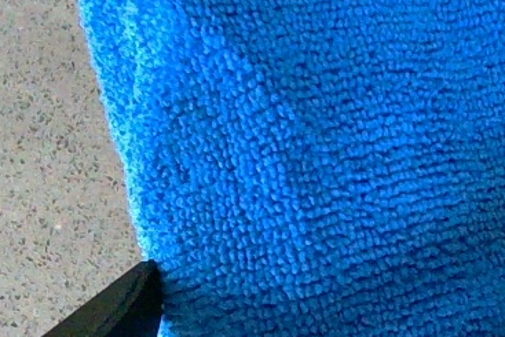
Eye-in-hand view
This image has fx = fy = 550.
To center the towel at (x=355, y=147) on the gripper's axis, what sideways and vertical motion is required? Left 0.4 cm, up 2.6 cm
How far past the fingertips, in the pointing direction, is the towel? 0.6 cm
